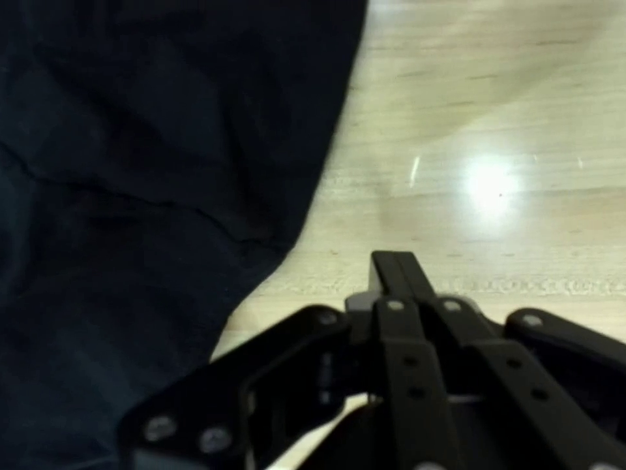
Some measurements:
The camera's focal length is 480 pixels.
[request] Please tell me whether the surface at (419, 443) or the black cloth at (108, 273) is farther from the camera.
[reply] the black cloth at (108, 273)
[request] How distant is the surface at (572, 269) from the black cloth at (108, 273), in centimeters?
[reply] roughly 19.3 cm
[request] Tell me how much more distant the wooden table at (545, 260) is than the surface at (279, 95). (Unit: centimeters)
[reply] roughly 2.7 cm
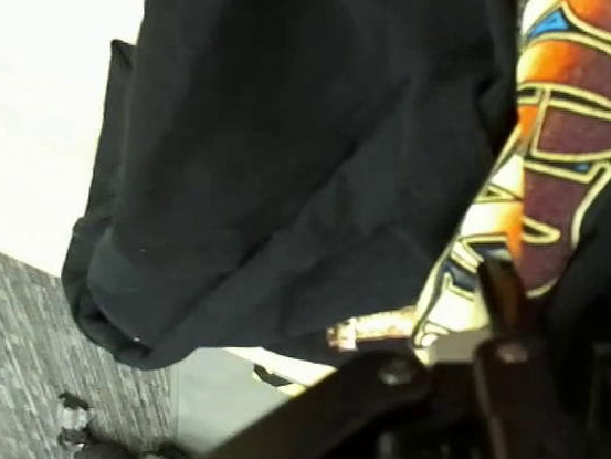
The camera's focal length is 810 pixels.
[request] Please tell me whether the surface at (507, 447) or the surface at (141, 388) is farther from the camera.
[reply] the surface at (141, 388)
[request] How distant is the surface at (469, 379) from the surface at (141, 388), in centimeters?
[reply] roughly 239.8 cm
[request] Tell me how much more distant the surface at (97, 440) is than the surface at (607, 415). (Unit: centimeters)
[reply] roughly 256.7 cm
